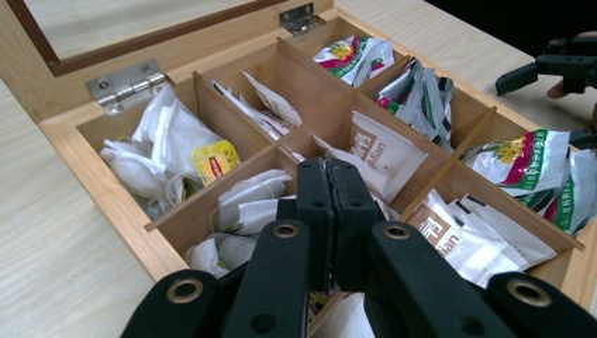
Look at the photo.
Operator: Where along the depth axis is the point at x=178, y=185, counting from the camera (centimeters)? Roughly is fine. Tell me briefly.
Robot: About 15 cm from the camera.
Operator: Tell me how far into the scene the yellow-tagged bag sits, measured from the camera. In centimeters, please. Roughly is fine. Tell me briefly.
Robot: 16 cm, roughly.
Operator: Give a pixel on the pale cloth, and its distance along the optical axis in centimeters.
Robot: I can't answer that: there isn't a pale cloth in the photo.
